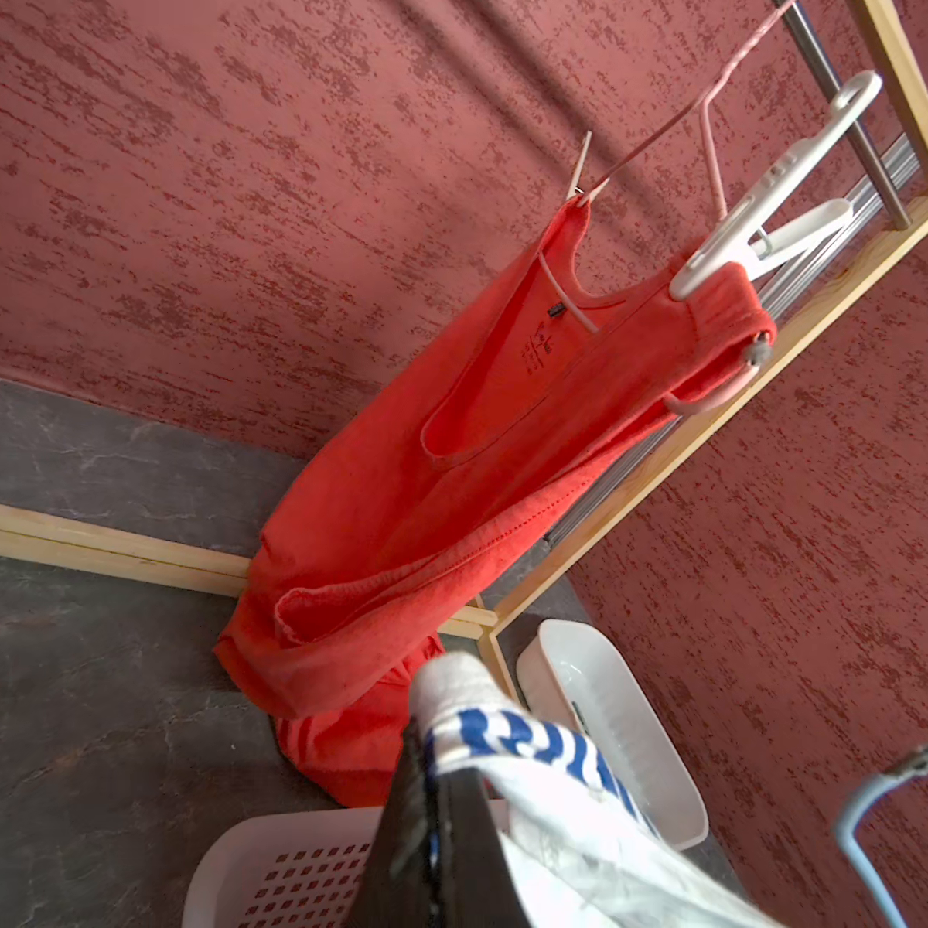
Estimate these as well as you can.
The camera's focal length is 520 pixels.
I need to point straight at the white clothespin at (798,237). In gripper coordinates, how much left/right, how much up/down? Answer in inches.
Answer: right: 5.1, up: 2.8
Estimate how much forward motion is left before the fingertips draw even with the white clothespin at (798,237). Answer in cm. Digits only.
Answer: 13.8
